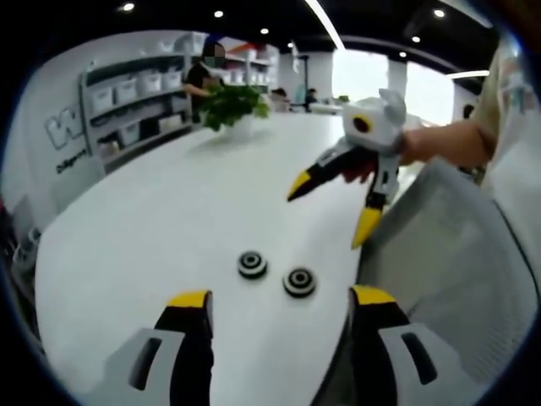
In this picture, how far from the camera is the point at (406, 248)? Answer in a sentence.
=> The camera's distance to the point at (406, 248) comes out to 215 mm.
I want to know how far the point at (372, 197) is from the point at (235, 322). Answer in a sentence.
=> The direct distance between the point at (372, 197) and the point at (235, 322) works out to 228 mm.
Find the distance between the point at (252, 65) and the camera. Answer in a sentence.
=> The point at (252, 65) has a depth from the camera of 2809 mm.
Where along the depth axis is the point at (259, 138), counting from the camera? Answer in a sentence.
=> Along the camera's viewing axis, the point at (259, 138) is 834 mm out.
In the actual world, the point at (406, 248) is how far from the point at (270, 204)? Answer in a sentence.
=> The segment joining the point at (406, 248) and the point at (270, 204) has a length of 279 mm.
